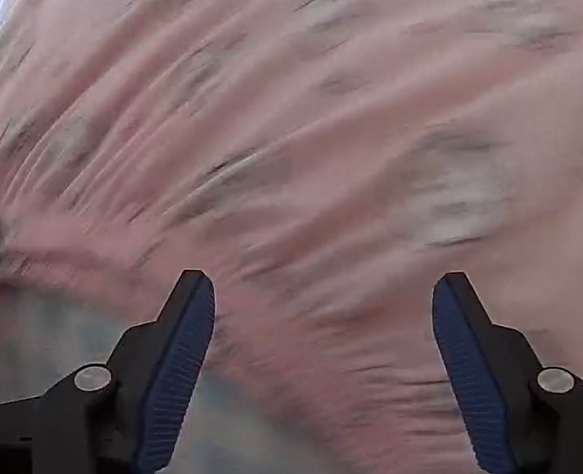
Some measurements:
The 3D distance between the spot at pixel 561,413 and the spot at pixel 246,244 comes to 13.6 centimeters.
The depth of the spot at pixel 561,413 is 6.7 centimeters.
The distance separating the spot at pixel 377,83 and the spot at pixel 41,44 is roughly 23.5 centimeters.
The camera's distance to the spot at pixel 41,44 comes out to 29.2 centimeters.
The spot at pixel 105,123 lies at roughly 23.9 centimeters from the camera.
